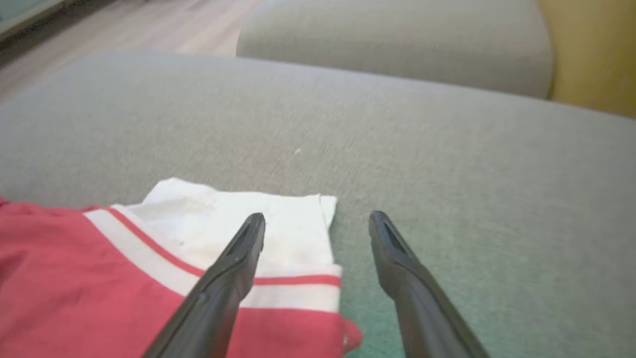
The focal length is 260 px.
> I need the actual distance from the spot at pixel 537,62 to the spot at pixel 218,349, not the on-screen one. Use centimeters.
54.1 cm.
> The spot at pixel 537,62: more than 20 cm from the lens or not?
Yep.
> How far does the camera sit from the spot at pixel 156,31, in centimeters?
142.9 cm.
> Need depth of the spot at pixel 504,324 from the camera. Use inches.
5.0 in.
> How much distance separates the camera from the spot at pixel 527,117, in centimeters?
23.3 cm.
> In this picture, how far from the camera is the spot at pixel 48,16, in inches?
69.6 in.
